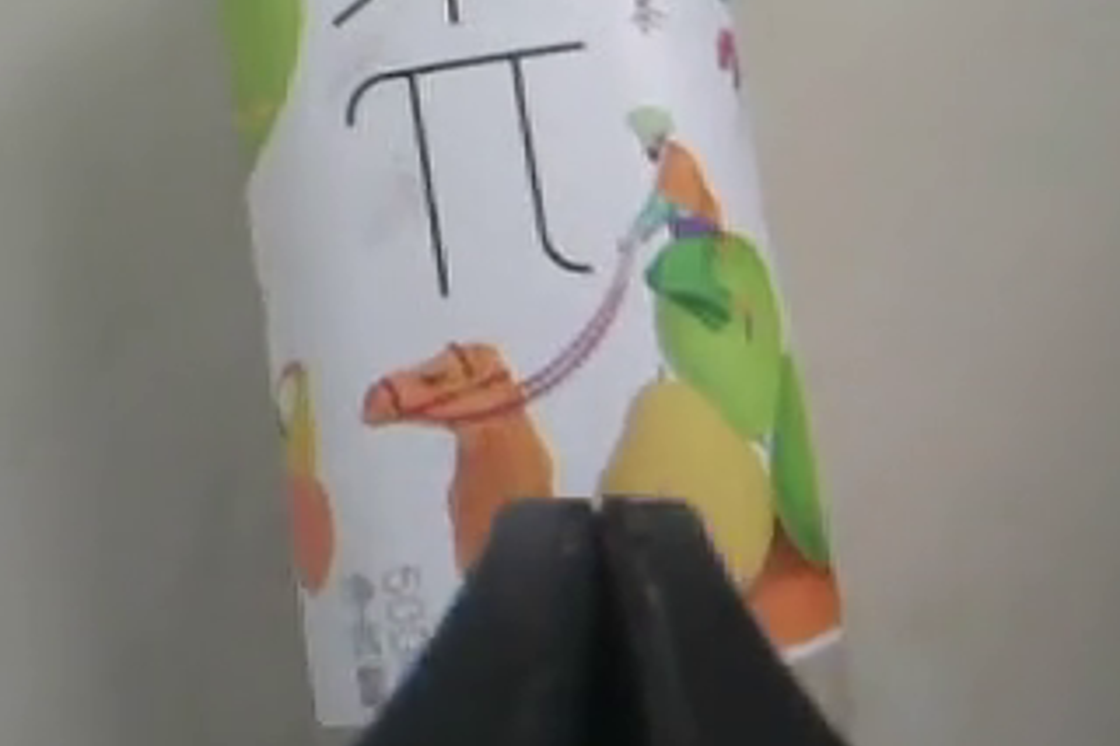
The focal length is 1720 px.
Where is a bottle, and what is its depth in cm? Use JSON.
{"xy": [477, 106], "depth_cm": 18.8}
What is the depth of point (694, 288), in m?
0.189
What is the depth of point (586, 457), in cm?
18.4
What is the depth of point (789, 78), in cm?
25.1
